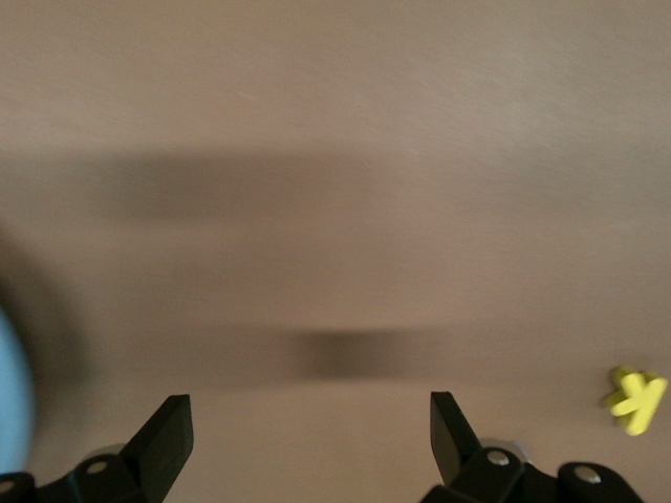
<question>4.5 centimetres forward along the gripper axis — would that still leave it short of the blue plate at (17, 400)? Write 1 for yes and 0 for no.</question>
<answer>0</answer>
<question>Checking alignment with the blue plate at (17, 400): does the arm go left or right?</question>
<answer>left</answer>
